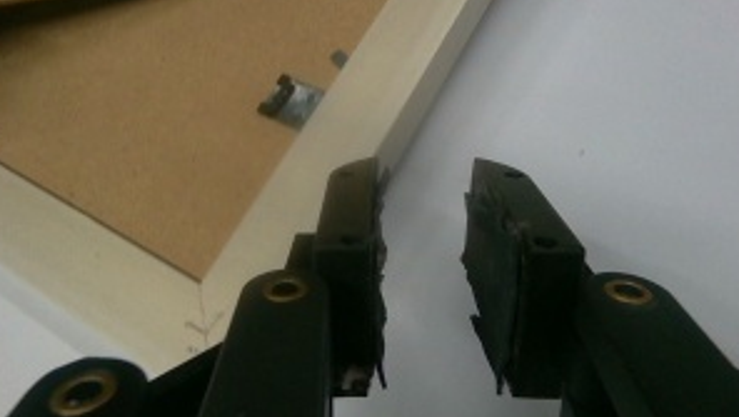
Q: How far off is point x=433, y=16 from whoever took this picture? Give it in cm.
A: 16.2 cm from the camera.
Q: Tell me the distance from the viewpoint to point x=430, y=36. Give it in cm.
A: Close to 15.9 cm.
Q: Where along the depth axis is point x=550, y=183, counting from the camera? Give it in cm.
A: About 15.6 cm.
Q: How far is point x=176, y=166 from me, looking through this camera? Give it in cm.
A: The camera is 16.2 cm from point x=176, y=166.
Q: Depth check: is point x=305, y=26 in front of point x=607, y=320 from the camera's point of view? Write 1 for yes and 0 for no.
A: 0
